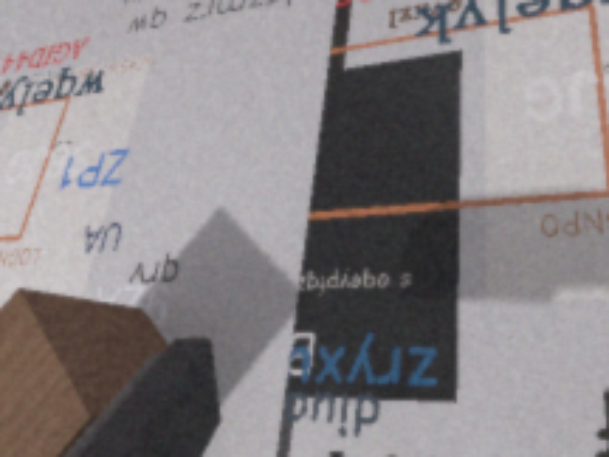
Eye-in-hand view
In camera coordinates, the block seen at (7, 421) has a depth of 5.6 inches.
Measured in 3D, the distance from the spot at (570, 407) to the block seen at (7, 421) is 4.7 inches.
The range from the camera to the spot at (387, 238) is 5.7 inches.
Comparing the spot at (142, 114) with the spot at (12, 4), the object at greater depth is the spot at (12, 4).
